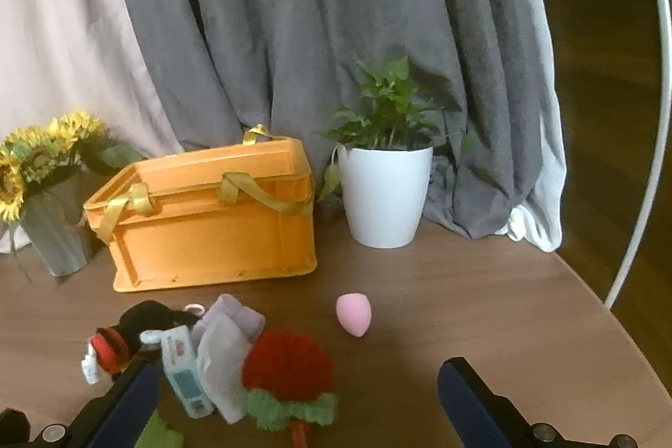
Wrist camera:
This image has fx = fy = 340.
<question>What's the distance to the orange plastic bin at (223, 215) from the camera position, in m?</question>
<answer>Its depth is about 0.398 meters.</answer>
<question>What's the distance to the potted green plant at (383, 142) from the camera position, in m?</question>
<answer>Its depth is about 0.448 meters.</answer>
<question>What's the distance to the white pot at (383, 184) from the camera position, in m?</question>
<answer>Its depth is about 0.433 meters.</answer>
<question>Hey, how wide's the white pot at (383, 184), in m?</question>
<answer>0.118 meters wide.</answer>
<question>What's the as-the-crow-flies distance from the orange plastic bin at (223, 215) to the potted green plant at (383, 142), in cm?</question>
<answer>Close to 24.0 centimeters.</answer>
